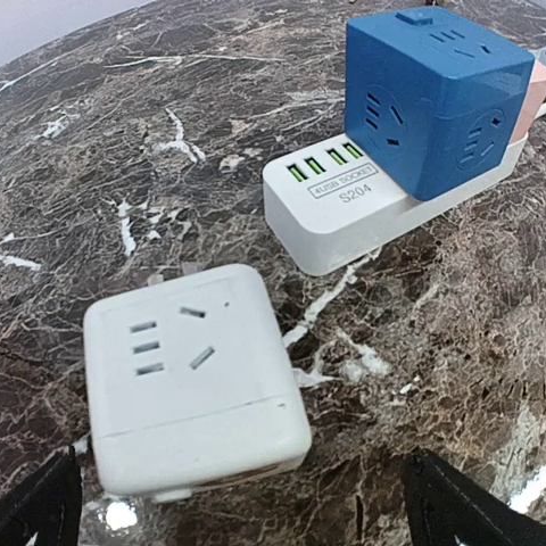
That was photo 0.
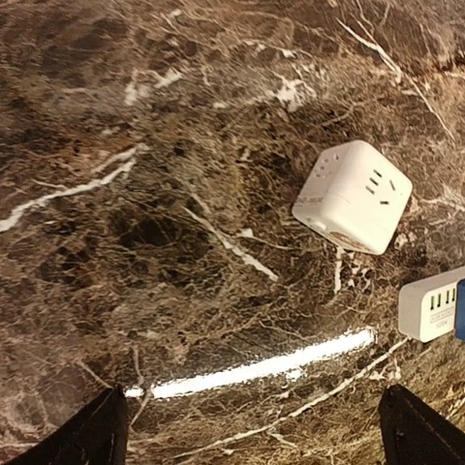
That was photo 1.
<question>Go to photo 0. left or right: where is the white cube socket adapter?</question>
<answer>left</answer>
